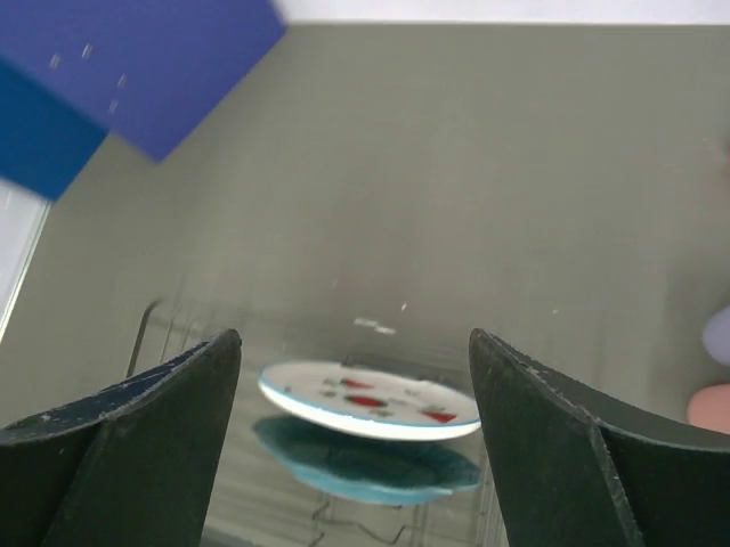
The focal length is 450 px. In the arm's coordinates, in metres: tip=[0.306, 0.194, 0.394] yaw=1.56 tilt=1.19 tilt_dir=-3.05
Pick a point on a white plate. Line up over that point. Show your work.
White plate: at (366, 403)
Going straight down, the gripper lands at: (432, 392)
Offset right in the image ≈ -0.054 m
Offset up in the image ≈ -0.013 m
Image right, in the arm's axes = (cos(yaw), sin(yaw)) = (cos(1.56), sin(1.56)) = (0.011, 1.000)
Image up, in the arm's axes = (-sin(yaw), cos(yaw)) = (-1.000, 0.011)
Move = offset right × image right + offset up × image up = -0.054 × (0.011, 1.000) + (-0.013) × (-1.000, 0.011) = (0.012, -0.054) m
Goal = tip + move = (0.306, 0.194) + (0.012, -0.054) = (0.318, 0.140) m
Distance to move = √(0.012² + (-0.054)²) = 0.055 m
Lined up before the move (within 0.02 m)? 0.055 ≥ 0.02, so no
